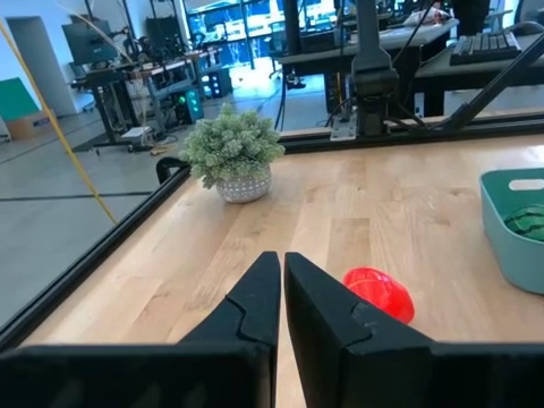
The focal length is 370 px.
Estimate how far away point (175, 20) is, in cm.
454.1
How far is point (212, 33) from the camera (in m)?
4.709
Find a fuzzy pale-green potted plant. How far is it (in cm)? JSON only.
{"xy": [232, 147], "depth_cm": 51.6}
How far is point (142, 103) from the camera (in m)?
4.607
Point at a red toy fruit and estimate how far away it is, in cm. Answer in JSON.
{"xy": [366, 281], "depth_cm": 30.4}
